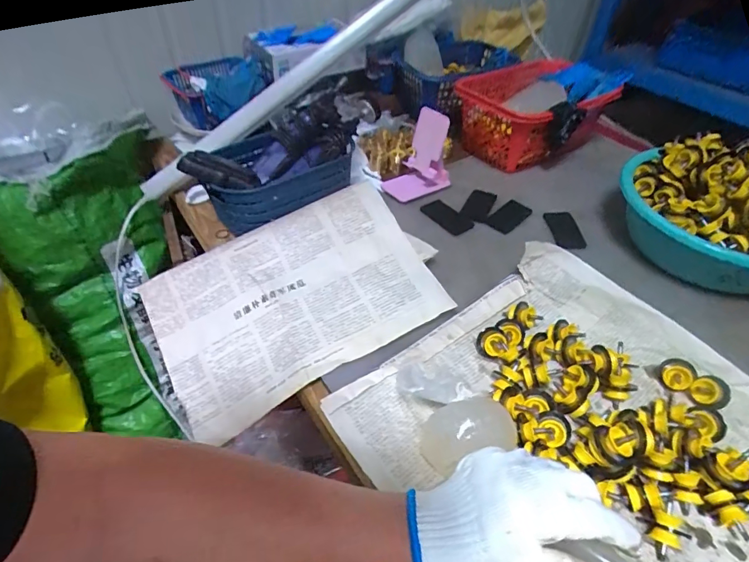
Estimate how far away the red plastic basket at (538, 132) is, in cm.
81.8
